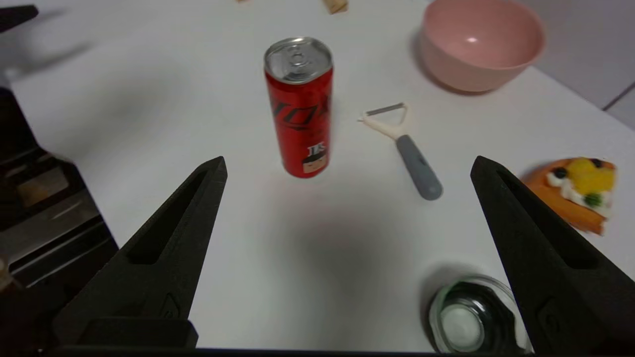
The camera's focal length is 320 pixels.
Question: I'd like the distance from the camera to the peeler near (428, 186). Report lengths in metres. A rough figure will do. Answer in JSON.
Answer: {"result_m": 0.35}

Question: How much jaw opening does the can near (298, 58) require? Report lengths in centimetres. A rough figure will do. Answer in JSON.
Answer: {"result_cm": 5}

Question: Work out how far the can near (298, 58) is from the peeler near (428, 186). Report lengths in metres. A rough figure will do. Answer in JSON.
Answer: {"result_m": 0.20}

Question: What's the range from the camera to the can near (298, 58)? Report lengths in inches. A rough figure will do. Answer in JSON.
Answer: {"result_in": 10}

